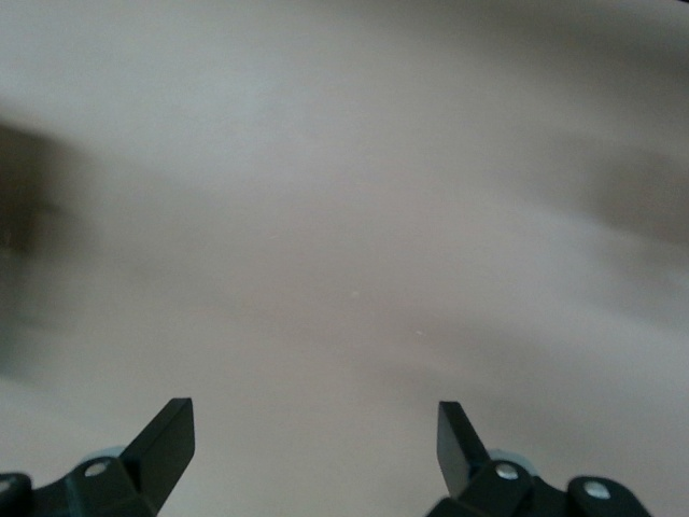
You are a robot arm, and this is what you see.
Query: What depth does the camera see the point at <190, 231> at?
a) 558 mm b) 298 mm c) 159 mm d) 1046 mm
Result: a) 558 mm
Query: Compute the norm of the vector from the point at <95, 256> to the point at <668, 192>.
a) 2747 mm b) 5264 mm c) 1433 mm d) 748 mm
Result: d) 748 mm
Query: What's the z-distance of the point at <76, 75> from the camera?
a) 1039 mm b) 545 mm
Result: b) 545 mm
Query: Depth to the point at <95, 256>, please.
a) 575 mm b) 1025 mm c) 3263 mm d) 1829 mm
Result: a) 575 mm
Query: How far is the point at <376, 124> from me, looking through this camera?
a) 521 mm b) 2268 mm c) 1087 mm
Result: a) 521 mm
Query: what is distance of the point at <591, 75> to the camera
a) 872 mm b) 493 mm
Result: b) 493 mm
